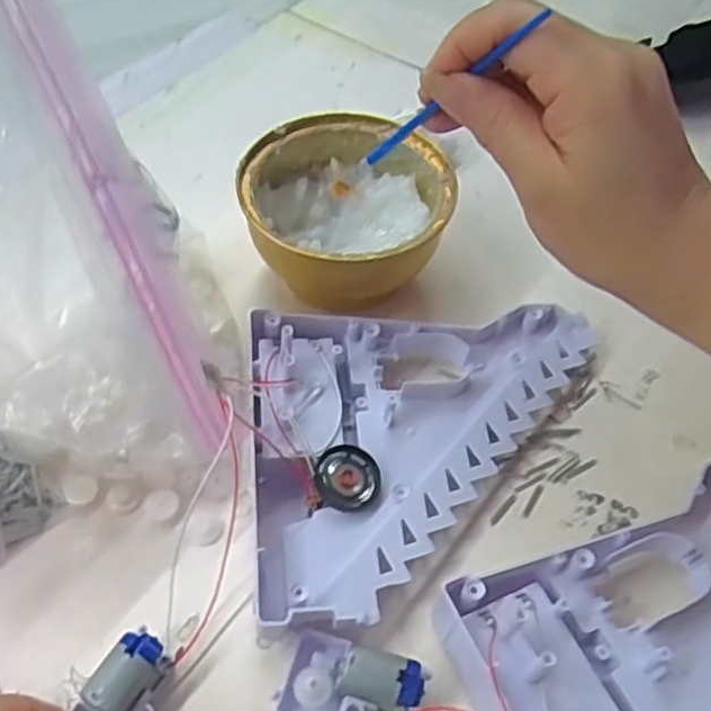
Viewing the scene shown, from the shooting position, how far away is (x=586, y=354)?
353 mm

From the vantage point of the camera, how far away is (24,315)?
26.7cm

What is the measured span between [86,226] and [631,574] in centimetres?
24.6

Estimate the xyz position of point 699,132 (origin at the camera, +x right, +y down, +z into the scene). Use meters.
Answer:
(0.218, -0.141, 0.471)

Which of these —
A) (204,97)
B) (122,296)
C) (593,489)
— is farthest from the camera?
(204,97)

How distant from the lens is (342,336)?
1.092 ft

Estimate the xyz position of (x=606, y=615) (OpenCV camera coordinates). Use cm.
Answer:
(9.1, 9.4, 26.7)

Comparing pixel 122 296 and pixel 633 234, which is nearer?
pixel 633 234

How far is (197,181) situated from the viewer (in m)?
0.418

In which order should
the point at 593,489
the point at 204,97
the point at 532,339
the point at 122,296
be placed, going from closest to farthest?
the point at 122,296
the point at 593,489
the point at 532,339
the point at 204,97

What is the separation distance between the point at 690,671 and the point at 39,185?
28.6 centimetres

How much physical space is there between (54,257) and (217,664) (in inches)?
6.26

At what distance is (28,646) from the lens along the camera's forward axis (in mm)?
265

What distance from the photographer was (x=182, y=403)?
281 millimetres

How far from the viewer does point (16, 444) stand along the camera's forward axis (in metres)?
0.294

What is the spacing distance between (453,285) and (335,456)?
13.1 centimetres

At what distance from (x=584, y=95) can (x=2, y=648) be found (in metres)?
0.275

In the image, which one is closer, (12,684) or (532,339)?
(12,684)

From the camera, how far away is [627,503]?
1.015 feet

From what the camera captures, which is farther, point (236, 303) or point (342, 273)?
point (236, 303)

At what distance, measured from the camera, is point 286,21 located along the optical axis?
0.523 metres

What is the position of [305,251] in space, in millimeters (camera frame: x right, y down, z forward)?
(-21, -44, 316)

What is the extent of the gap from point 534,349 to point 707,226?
0.108 meters
